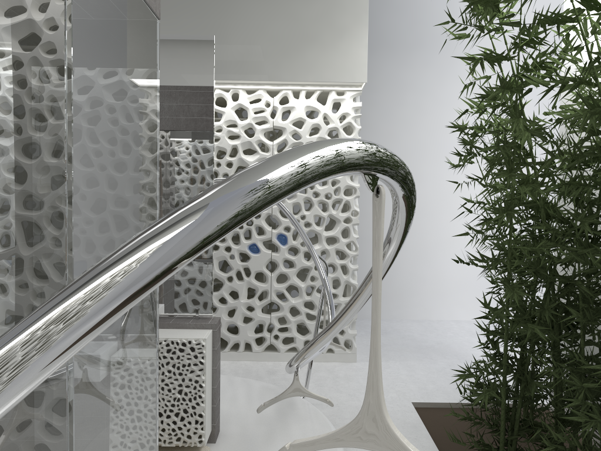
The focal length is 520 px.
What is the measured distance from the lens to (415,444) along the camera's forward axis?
158 inches

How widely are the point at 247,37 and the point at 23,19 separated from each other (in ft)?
14.6

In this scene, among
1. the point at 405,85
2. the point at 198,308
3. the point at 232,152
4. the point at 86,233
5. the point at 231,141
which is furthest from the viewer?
the point at 405,85

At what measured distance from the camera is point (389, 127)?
816 centimetres

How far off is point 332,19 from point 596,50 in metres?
2.52

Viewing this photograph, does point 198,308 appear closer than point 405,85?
Yes

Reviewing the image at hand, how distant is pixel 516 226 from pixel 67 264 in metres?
8.02

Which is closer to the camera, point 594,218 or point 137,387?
point 137,387

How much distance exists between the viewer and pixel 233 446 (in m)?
3.60

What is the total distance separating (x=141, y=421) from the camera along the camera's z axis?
1.87m

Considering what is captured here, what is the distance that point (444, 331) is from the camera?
7.55 meters

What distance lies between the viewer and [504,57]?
121 inches

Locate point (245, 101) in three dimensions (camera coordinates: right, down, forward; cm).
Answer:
(-63, -140, 588)

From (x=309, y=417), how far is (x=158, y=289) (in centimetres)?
248

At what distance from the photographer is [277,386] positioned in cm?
522

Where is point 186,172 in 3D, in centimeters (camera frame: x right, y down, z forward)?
(-81, -37, 368)

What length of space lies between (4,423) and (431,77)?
7884 mm

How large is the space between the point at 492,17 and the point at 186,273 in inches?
98.7

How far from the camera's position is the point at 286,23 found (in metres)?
5.45

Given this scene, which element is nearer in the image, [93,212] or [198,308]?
[93,212]

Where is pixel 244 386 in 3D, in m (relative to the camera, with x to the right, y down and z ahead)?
(-0.51, 1.48, 4.77)

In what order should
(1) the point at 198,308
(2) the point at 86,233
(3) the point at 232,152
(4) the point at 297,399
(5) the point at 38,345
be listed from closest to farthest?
(5) the point at 38,345 → (2) the point at 86,233 → (1) the point at 198,308 → (4) the point at 297,399 → (3) the point at 232,152

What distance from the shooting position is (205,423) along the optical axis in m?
3.40
